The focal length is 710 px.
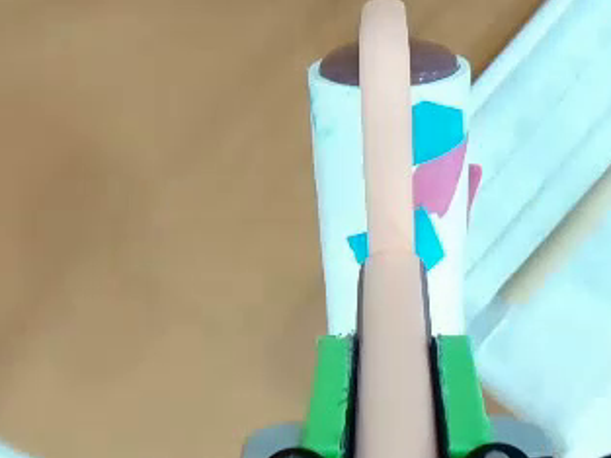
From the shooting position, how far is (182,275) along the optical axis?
416 mm

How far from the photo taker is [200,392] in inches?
18.03

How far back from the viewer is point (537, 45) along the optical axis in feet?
1.359

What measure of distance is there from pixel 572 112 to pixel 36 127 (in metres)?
0.335

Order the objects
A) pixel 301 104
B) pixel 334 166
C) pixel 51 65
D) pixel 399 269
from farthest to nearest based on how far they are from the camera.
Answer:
pixel 301 104 → pixel 51 65 → pixel 334 166 → pixel 399 269

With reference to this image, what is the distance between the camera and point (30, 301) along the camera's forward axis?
1.288ft

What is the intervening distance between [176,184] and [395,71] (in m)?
0.255

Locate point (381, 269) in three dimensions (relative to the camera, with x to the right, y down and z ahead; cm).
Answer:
(1.6, 0.9, 15.3)

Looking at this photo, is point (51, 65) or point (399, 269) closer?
point (399, 269)

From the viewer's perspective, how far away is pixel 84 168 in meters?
0.370

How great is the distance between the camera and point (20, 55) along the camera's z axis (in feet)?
1.093

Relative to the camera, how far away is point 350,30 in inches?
15.02

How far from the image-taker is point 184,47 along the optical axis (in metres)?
0.358

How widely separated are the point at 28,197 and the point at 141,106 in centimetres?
8.0

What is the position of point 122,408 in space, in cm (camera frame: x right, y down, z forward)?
(-12.1, 11.7, 44.5)

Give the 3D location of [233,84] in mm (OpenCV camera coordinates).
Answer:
(-40, -77, 375)

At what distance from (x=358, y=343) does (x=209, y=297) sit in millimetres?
294

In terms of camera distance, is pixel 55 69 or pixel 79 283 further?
pixel 79 283

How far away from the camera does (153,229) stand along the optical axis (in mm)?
398

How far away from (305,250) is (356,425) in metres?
0.311

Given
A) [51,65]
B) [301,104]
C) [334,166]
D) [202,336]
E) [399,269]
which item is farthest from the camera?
[202,336]

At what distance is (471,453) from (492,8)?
34.8cm
